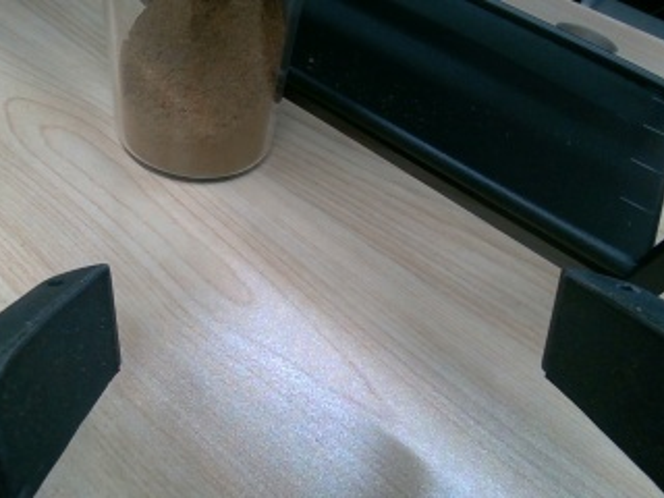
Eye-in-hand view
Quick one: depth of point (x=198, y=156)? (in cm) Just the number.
11.8
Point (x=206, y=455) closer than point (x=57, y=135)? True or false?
true
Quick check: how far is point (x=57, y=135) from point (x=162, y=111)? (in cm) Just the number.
3.8
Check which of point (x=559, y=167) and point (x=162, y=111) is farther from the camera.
point (x=559, y=167)
